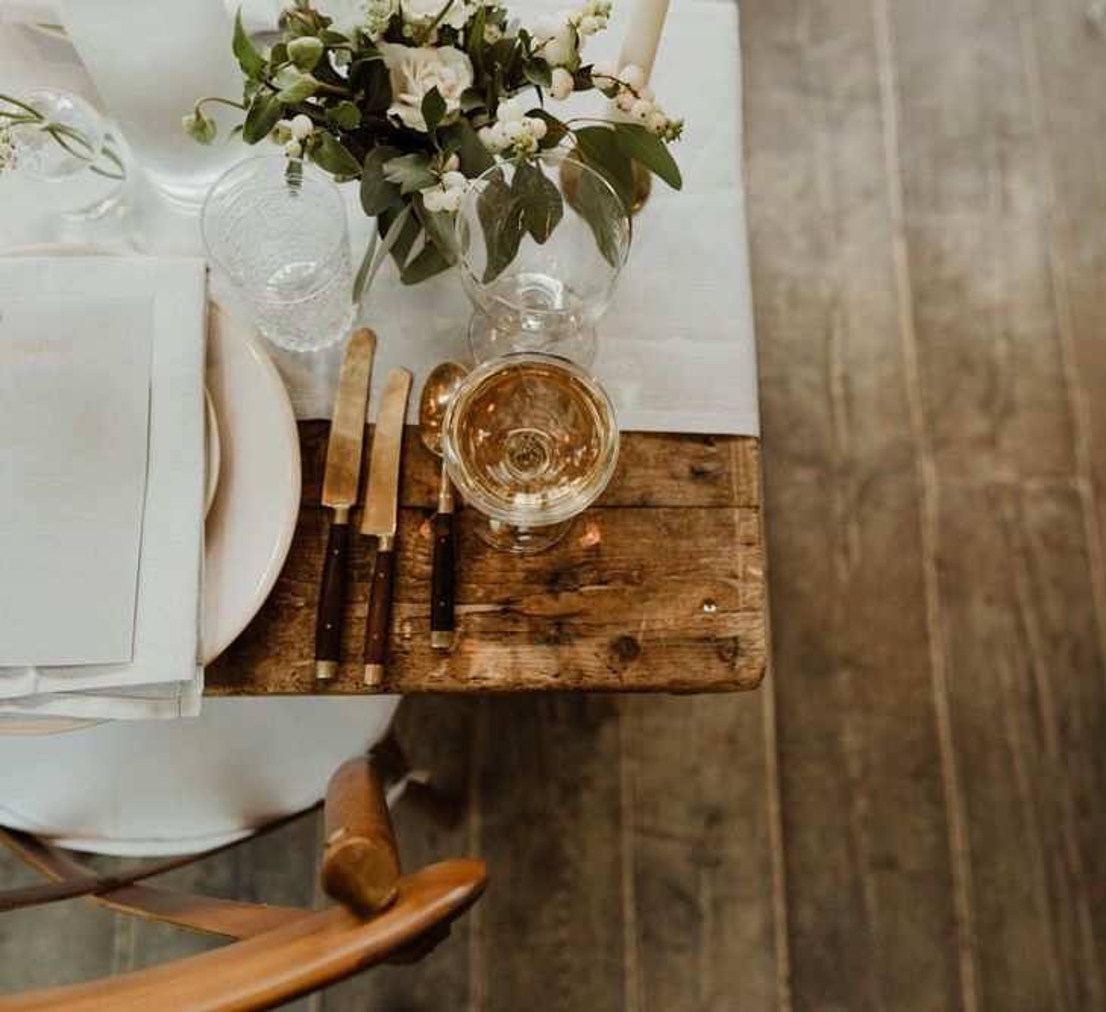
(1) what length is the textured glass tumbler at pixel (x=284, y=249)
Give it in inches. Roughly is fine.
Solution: 5 inches
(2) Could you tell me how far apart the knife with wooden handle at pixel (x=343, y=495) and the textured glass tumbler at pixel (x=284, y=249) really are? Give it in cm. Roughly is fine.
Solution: 16 centimeters
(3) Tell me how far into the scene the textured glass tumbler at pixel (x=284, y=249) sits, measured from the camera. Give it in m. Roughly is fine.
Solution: 0.98 meters
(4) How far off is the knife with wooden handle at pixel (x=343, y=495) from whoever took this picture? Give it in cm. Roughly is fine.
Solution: 96 centimeters
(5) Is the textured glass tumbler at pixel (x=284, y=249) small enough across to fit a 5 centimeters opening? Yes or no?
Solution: no
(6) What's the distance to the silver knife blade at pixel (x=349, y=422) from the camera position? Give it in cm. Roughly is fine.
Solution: 97 centimeters
